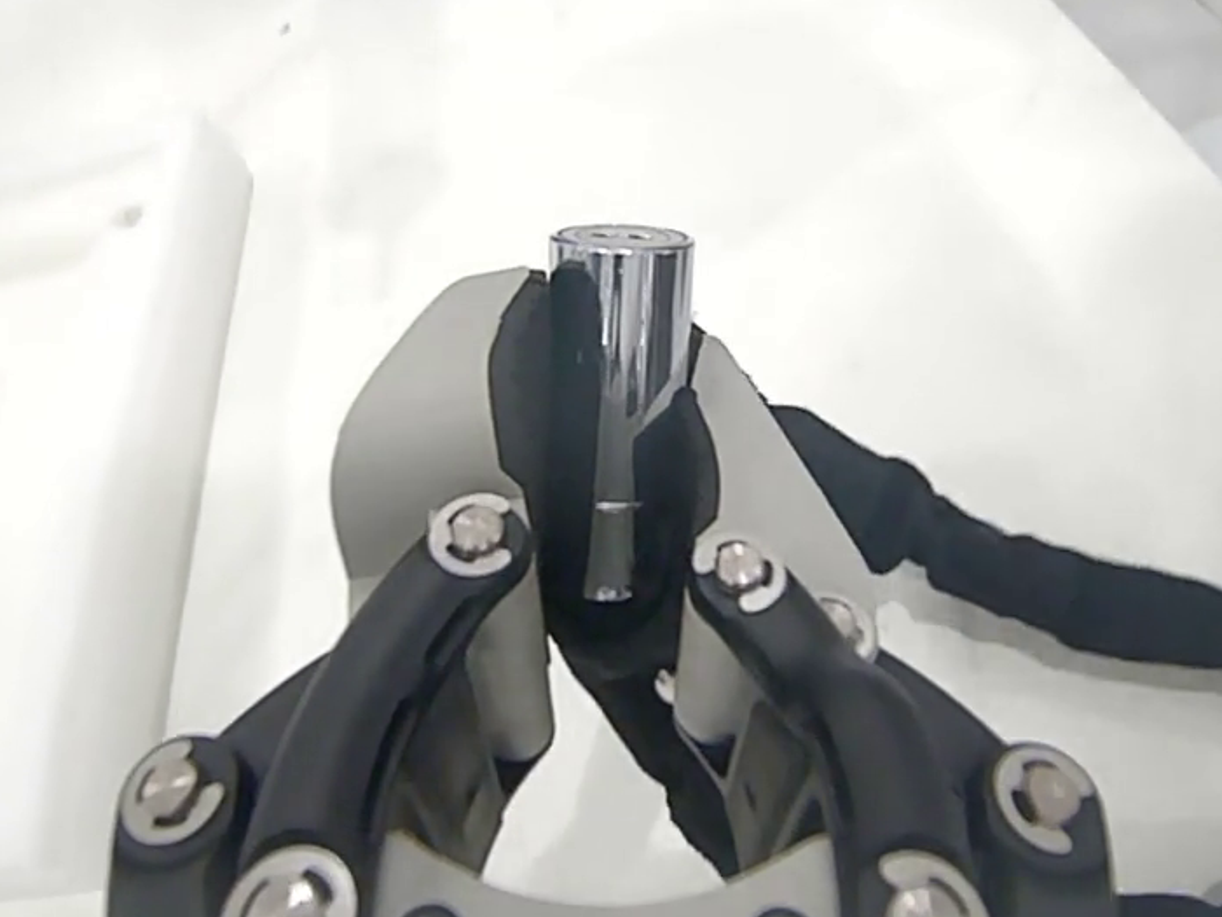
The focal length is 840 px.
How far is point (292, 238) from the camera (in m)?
0.38
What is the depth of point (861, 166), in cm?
33.5
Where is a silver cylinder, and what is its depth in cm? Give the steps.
Location: (638, 310)
Edge pixels: (621, 226), (621, 599)
Apparent span = 599 - 226 = 373 px
Actual span ≈ 4.8 cm
Distance = focal length · actual span / apparent span = 840 · 4.8 / 373 = 10.8 cm
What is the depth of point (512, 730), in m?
0.09
